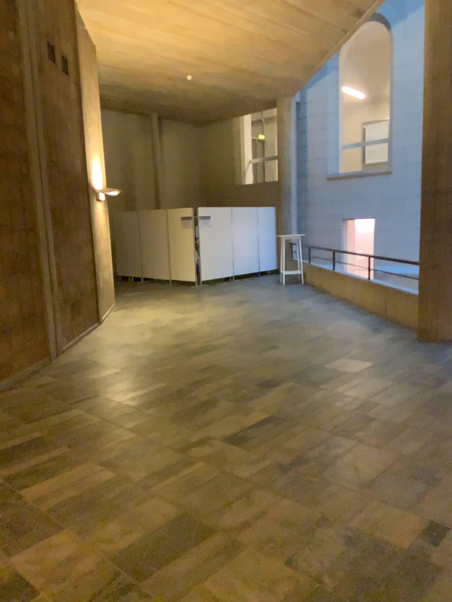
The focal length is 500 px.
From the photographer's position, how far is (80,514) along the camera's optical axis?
266 cm

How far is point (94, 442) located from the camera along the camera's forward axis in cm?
355

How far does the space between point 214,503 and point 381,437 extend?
1363 millimetres

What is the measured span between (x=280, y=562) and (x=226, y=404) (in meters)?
2.01

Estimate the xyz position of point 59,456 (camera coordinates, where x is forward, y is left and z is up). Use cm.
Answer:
(334, 112, -109)

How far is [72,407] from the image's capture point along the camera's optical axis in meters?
4.25

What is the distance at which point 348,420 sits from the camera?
12.3 ft

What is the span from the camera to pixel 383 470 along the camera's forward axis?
119 inches

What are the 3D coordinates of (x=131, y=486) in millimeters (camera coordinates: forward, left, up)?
(2924, 547, -1132)

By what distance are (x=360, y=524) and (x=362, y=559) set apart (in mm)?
260

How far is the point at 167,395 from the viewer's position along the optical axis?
4504mm

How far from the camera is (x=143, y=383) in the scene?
4.84m

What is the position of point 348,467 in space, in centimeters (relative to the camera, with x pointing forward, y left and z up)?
(306, -76, -107)

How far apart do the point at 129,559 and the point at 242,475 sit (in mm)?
921

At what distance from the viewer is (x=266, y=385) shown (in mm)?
4656

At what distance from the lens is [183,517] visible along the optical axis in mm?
2613
